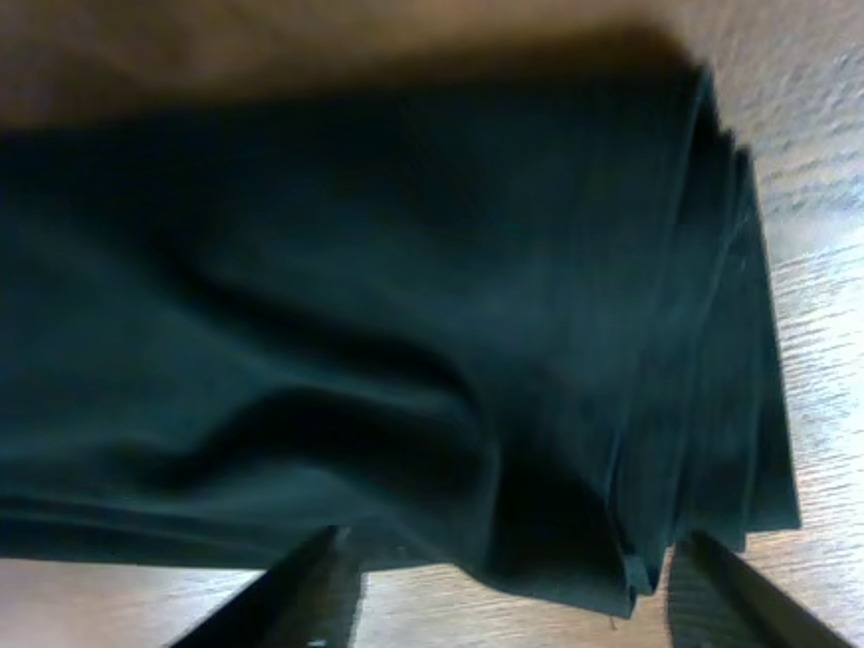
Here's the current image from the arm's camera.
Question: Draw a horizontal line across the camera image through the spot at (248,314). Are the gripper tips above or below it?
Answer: below

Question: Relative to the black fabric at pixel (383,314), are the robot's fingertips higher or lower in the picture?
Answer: lower

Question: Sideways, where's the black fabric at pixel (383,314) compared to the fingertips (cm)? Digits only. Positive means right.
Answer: -3.1

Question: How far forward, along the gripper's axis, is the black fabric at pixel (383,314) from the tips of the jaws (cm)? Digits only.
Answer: 7.1

